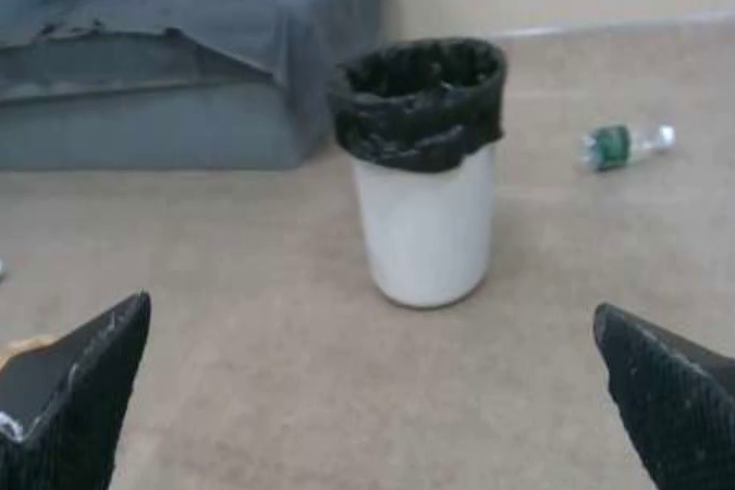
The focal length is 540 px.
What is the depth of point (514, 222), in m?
0.963
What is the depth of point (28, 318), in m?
1.050
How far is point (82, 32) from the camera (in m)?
1.315
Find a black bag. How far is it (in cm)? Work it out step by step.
Pixel: (417, 107)
Opposite edges: (330, 106), (501, 106)
Size in the image = 501 - 330 = 171 px
Actual size ≈ 23.7 cm
Distance from the camera = focal length × actual size / size in the image = 540 × 23.7 / 171 = 74.8 cm
